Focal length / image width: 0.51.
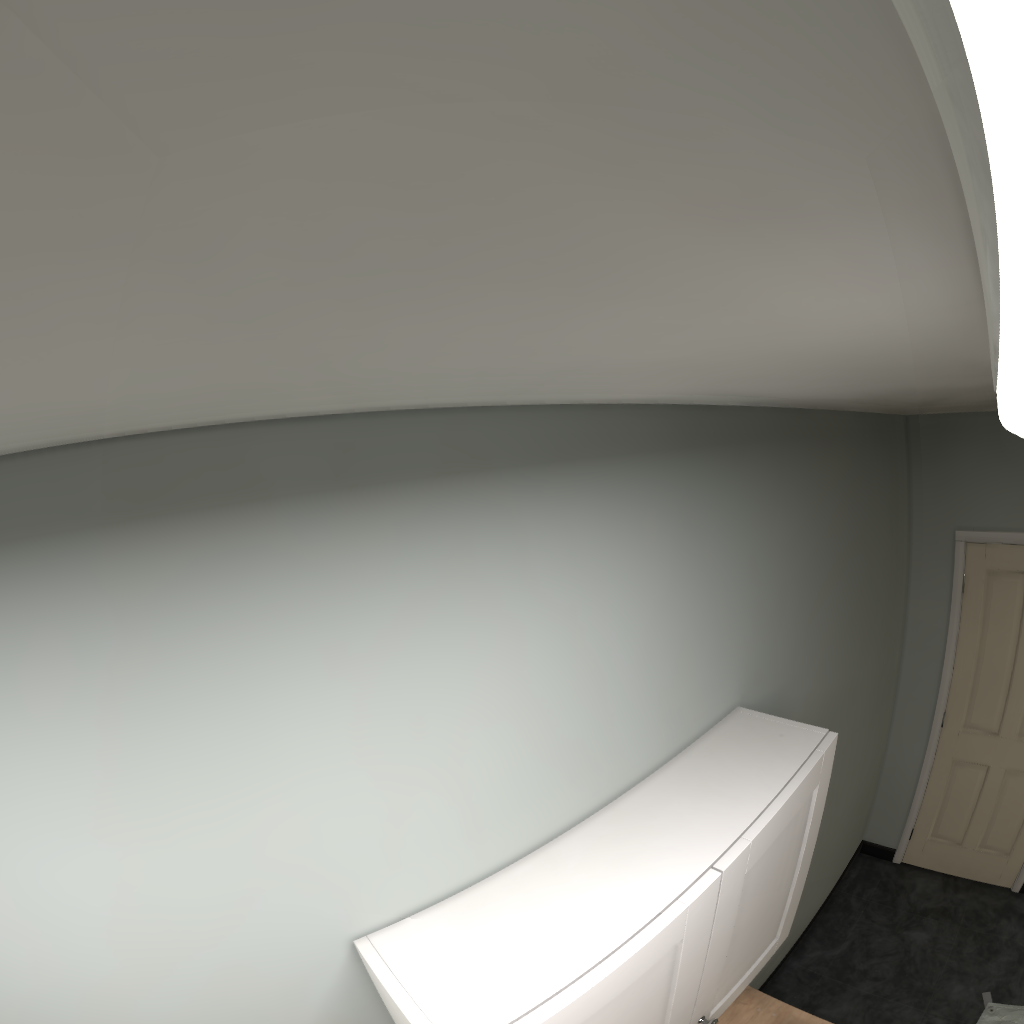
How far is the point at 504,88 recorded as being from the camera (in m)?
0.061

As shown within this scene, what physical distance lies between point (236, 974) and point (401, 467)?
23.82 inches

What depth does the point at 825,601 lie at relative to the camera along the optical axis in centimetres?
121.7

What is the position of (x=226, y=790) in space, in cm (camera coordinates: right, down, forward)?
(-26.3, 25.6, 38.4)

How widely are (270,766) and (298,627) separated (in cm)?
14.0

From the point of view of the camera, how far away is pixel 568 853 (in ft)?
1.954

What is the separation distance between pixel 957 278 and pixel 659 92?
0.545ft

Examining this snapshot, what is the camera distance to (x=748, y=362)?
36.4 centimetres

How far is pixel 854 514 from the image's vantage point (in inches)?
53.88

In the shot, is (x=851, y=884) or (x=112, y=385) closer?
(x=112, y=385)

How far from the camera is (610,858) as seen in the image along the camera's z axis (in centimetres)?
57.4

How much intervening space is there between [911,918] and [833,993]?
67.4cm

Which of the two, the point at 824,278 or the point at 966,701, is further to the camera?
the point at 966,701

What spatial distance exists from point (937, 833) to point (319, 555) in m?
3.447

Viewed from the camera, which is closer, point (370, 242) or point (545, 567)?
point (370, 242)

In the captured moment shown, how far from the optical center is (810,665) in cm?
117.7

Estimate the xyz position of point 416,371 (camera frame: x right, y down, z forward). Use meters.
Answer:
(-0.057, -0.084, 0.301)

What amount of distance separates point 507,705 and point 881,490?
1752 mm

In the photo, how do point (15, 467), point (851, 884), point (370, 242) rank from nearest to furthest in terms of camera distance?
point (370, 242), point (15, 467), point (851, 884)

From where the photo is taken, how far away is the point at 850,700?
149.7cm

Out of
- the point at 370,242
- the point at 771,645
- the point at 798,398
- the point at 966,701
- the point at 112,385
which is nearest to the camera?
the point at 370,242

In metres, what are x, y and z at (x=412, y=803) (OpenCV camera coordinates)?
(-0.108, 0.317, 0.502)

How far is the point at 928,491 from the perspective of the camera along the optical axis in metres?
1.947
